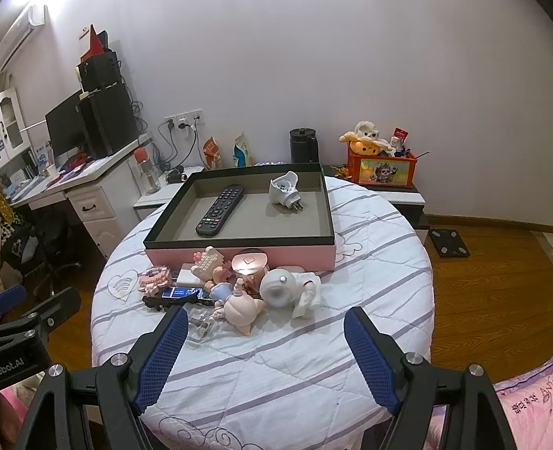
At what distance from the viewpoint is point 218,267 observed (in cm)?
29.4

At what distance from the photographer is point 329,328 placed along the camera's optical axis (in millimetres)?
256

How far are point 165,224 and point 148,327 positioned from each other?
18.7 cm

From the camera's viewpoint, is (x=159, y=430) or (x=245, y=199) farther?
(x=245, y=199)

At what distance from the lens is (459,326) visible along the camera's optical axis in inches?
33.65

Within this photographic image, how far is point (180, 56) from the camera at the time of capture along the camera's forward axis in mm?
1008

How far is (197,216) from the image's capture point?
1.531ft

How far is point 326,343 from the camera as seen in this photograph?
24.1 centimetres

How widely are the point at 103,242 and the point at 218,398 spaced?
131.4 centimetres

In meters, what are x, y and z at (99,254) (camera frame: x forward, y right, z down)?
(1.549, -1.399, 0.203)

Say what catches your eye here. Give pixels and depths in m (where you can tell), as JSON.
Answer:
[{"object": "scale", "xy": [449, 243], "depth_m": 1.281}, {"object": "white plug adapter", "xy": [284, 192], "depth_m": 0.429}, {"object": "clear glass bottle", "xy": [201, 324]}, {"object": "black remote", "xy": [220, 211], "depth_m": 0.441}, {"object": "round quilted table", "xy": [281, 356], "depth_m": 0.234}, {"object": "pink box", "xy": [242, 257], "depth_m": 0.300}]

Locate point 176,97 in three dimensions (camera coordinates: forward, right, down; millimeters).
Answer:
(1161, -550, -730)

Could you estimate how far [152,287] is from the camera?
299mm

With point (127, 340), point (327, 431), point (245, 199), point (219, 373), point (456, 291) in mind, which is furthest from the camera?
point (456, 291)

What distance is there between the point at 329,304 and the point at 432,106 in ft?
4.351

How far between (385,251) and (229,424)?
12.15 inches

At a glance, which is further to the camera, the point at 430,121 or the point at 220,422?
the point at 430,121

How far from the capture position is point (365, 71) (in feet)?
3.267
